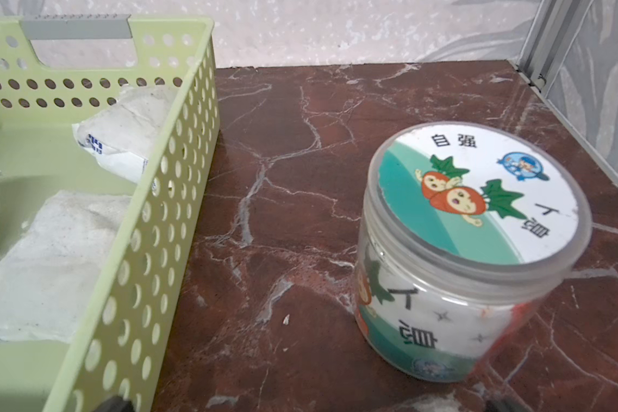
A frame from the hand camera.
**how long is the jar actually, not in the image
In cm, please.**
11.4

